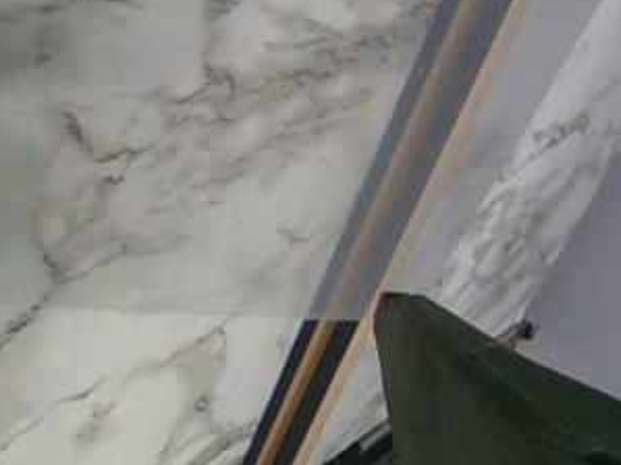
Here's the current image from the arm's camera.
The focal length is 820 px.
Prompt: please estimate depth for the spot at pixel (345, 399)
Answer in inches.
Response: 17.1 in

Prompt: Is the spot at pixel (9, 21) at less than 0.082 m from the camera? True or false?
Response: False

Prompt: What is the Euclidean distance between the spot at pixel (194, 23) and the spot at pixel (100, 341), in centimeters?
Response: 8.9 cm

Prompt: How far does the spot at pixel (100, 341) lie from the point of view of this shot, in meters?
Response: 0.211 m

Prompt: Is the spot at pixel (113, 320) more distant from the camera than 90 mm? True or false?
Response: True

